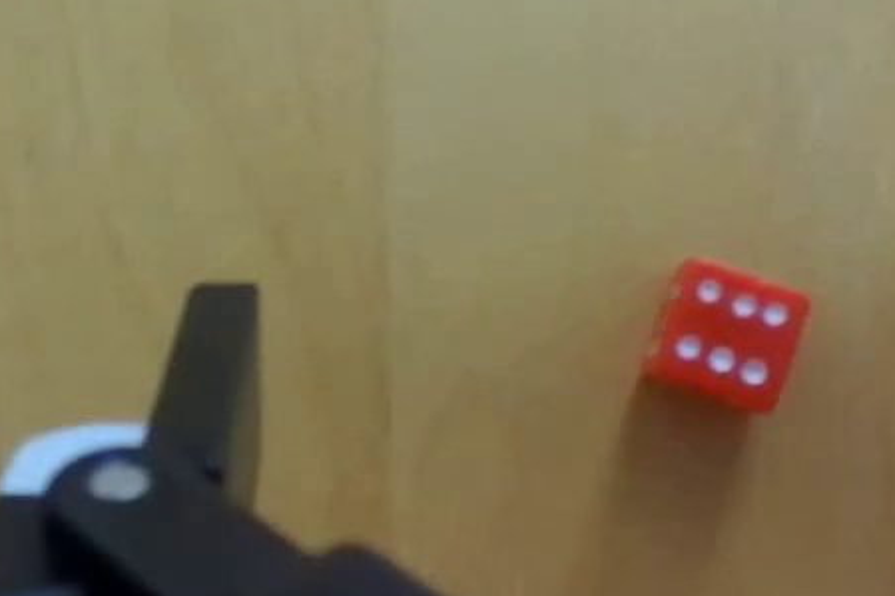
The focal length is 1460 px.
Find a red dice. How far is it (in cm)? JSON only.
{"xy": [724, 337], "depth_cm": 17.3}
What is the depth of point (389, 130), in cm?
19.2
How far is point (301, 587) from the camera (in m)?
0.094
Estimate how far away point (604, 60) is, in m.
0.192
